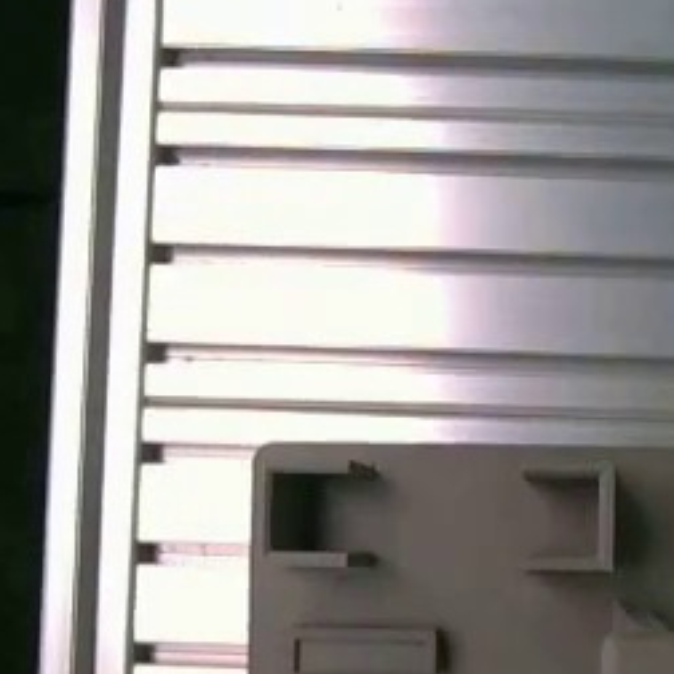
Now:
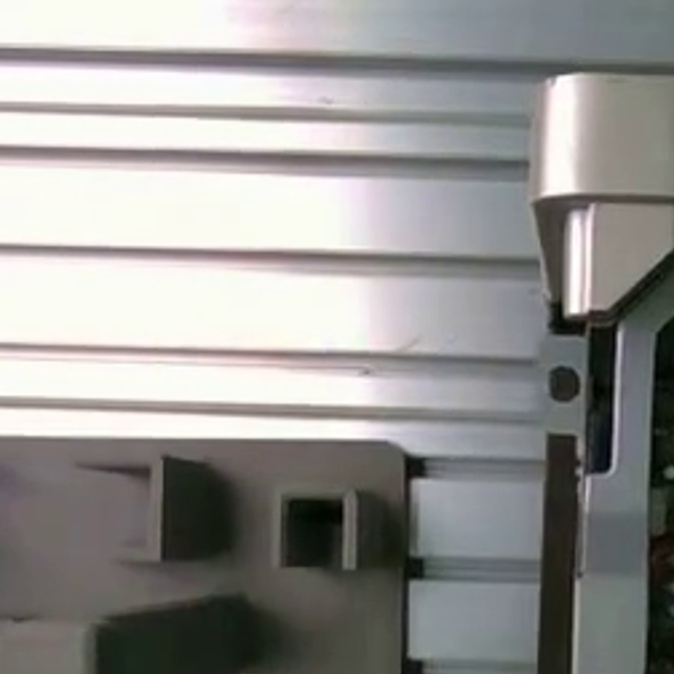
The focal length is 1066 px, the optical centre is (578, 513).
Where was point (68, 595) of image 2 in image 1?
[474, 604]
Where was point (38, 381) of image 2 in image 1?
[437, 388]
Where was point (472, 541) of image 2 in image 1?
out of view
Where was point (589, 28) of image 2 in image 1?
out of view
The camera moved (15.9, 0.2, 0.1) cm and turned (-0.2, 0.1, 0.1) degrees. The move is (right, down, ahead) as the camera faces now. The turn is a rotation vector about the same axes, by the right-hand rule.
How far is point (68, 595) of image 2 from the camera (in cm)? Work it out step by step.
Same point in image 1: (474, 604)
Lens distortion: small
Without the rotation = (474, 604) rotated by (0.2, -0.1, -0.1) degrees = (472, 600)
Shift in x = 472 - 68 = 404 px
Pixels from centre = 472 - 578 = -106 px
Depth = (focal length × move right - pixels from centre × move ahead) / shift = (1066 × 15.9 - (-106) × 0.1) / 404 = (16949.4 - (-10.6)) / 404 = 16960 / 404 = 42.0 cm
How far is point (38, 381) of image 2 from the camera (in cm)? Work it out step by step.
Same point in image 1: (437, 388)
Lens distortion: small
Without the rotation = (437, 388) rotated by (0.2, -0.1, -0.1) degrees = (435, 384)
Shift in x = 435 - 38 = 397 px
Pixels from centre = 435 - 578 = -143 px
Depth = (focal length × move right - pixels from centre × move ahead) / shift = (1066 × 15.9 - (-143) × 0.1) / 397 = (16949.4 - (-14.3)) / 397 = 16963.7 / 397 = 42.7 cm
